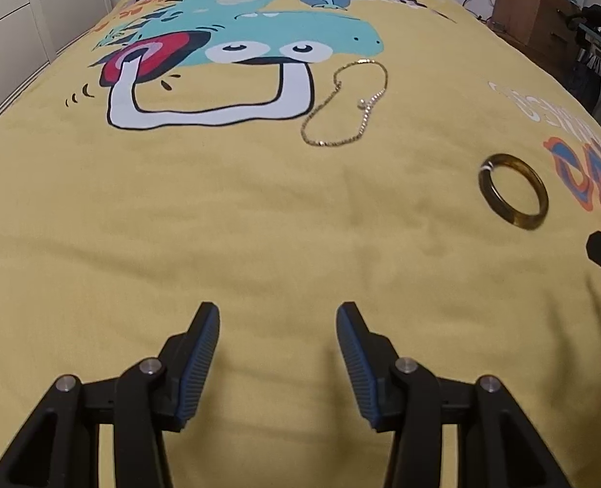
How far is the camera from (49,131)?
0.859 feet

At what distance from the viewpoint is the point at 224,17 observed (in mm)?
439

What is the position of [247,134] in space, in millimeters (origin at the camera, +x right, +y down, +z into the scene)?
(-43, -90, 231)

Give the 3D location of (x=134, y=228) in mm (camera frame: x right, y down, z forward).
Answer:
(-115, -10, 184)

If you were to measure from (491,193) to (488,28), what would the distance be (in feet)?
3.23

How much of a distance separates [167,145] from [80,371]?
0.19 m

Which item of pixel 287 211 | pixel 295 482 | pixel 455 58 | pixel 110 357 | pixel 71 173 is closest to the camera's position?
pixel 295 482

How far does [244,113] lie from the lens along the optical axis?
24.6 cm

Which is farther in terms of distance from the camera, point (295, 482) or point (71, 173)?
point (71, 173)

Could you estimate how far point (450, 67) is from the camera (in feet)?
1.13

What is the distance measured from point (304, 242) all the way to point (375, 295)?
5.4 cm

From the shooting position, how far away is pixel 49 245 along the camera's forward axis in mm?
174

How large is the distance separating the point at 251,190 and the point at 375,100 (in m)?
0.16

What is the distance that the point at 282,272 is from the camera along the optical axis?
171 mm

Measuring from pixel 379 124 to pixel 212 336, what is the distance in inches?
8.68

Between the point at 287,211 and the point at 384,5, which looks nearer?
the point at 287,211

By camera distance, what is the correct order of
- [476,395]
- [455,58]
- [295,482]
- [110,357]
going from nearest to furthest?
1. [476,395]
2. [295,482]
3. [110,357]
4. [455,58]

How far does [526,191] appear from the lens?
210 millimetres

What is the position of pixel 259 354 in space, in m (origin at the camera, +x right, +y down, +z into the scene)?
(-0.021, 0.058, 0.147)

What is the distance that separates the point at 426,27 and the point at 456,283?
61.2 cm

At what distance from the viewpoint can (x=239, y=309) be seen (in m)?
0.16

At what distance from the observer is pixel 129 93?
28.3 centimetres

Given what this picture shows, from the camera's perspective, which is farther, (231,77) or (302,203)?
(231,77)
